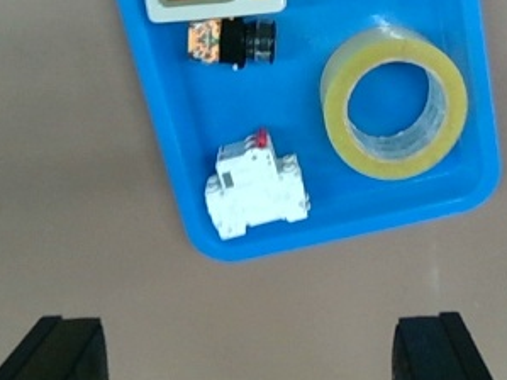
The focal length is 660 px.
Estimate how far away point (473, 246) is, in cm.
59.2
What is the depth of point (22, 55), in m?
0.516
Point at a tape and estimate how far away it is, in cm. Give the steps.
Pixel: (409, 153)
Opposite edges: (359, 35), (427, 170)
Size in pixels = sqrt((427 - 359)**2 + (170 - 35)**2) = 151 px
Real size ~ 11.7 cm
Depth = focal length * real size / size in pixels = 660 * 11.7 / 151 = 51.1 cm
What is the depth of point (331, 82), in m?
0.489
